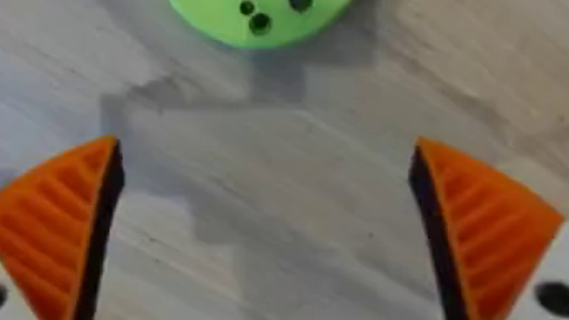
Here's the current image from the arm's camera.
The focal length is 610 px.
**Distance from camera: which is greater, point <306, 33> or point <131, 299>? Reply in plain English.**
Point <131, 299>, it's more distant.

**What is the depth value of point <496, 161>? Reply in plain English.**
It's 29.7 cm away.

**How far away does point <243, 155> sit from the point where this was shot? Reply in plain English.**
28.6 cm.

